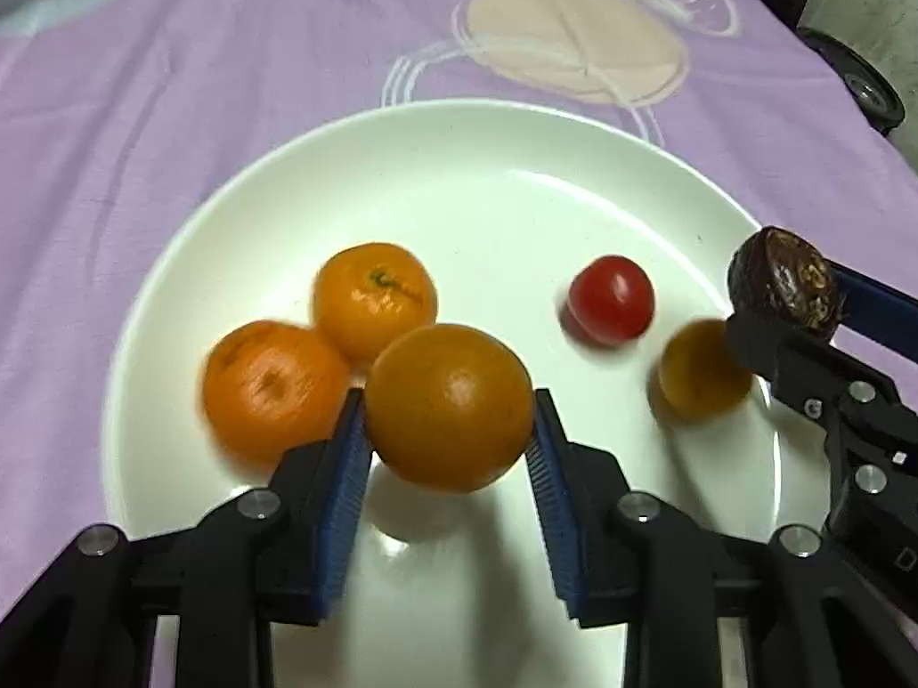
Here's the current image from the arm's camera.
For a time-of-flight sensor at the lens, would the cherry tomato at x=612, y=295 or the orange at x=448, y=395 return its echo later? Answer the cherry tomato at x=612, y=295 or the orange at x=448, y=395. The cherry tomato
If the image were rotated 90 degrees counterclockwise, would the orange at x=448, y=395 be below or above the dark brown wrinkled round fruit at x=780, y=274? Below
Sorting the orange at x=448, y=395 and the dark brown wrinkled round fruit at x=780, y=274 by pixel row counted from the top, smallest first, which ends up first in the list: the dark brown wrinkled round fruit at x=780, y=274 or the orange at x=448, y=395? The dark brown wrinkled round fruit
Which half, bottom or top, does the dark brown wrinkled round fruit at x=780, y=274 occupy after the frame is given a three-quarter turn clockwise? Top
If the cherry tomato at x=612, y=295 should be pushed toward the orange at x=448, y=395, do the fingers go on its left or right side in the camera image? Right
